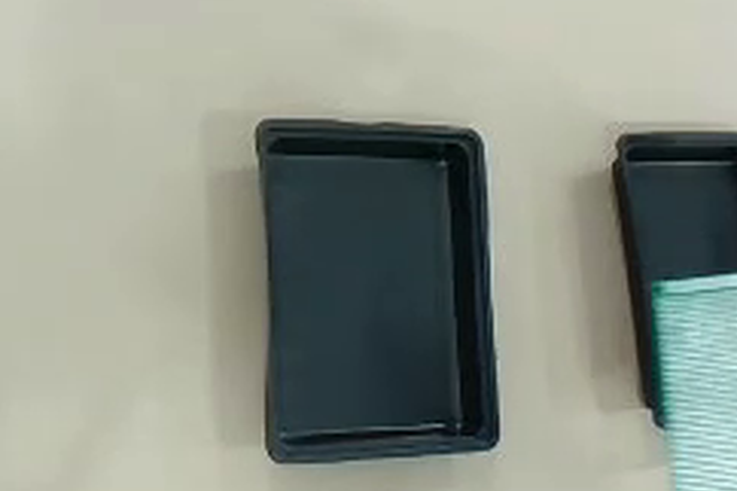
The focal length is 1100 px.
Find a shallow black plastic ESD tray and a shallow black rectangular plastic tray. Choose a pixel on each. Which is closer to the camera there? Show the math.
Shallow black plastic ESD tray: at (376, 211), depth ≈ 64.5 cm
Shallow black rectangular plastic tray: at (701, 196), depth ≈ 72.4 cm
Compare the depths: 64.5 < 72.4
Closer: shallow black plastic ESD tray
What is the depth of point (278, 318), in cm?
59.5
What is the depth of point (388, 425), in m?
0.644
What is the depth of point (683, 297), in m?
0.514
